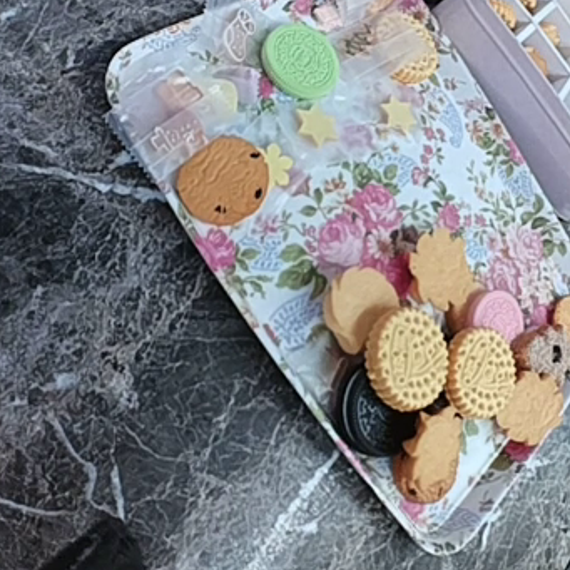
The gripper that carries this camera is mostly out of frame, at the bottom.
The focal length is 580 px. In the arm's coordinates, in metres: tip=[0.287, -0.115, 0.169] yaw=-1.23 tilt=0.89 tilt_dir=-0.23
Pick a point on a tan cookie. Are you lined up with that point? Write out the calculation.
Tan cookie: pixel (221, 186)
Going straight down, the gripper lands at: (169, 472)
Offset right in the image ≈ 0.012 m
Offset up in the image ≈ 0.124 m
Image right, in the arm's axes = (cos(yaw), sin(yaw)) = (cos(-1.23), sin(-1.23)) = (0.334, -0.942)
Image up, in the arm's axes = (-sin(yaw), cos(yaw)) = (0.942, 0.334)
Move = offset right · image right + offset up · image up = 0.012 · (0.334, -0.942) + 0.124 · (0.942, 0.334) = (0.121, 0.030) m
Target = tip + move = (0.287, -0.115) + (0.121, 0.030) = (0.408, -0.085) m
Distance to move = √(0.121² + 0.030²) = 0.125 m
Lined up (within 0.02 m)? 0.125 ≥ 0.02, so no
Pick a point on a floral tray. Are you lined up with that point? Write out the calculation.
Floral tray: pixel (455, 174)
Going straight down, the gripper lands at: (169, 472)
Offset right in the image ≈ 0.157 m
Offset up in the image ≈ 0.165 m
Image right, in the arm's axes = (cos(yaw), sin(yaw)) = (cos(-1.23), sin(-1.23)) = (0.334, -0.942)
Image up, in the arm's axes = (-sin(yaw), cos(yaw)) = (0.942, 0.334)
Move = offset right · image right + offset up · image up = 0.157 · (0.334, -0.942) + 0.165 · (0.942, 0.334) = (0.208, -0.093) m
Target = tip + move = (0.287, -0.115) + (0.208, -0.093) = (0.495, -0.208) m
Distance to move = √(0.208² + (-0.093)²) = 0.228 m
Lined up (within 0.02 m)? 0.228 ≥ 0.02, so no
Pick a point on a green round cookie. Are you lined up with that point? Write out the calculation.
Green round cookie: pixel (300, 57)
Going straight down, the gripper lands at: (169, 472)
Offset right in the image ≈ 0.047 m
Offset up in the image ≈ 0.203 m
Image right, in the arm's axes = (cos(yaw), sin(yaw)) = (cos(-1.23), sin(-1.23)) = (0.334, -0.942)
Image up, in the arm's axes = (-sin(yaw), cos(yaw)) = (0.942, 0.334)
Move = offset right · image right + offset up · image up = 0.047 · (0.334, -0.942) + 0.203 · (0.942, 0.334) = (0.207, 0.024) m
Target = tip + move = (0.287, -0.115) + (0.207, 0.024) = (0.494, -0.091) m
Distance to move = √(0.207² + 0.024²) = 0.208 m
Lined up (within 0.02 m)? 0.208 ≥ 0.02, so no
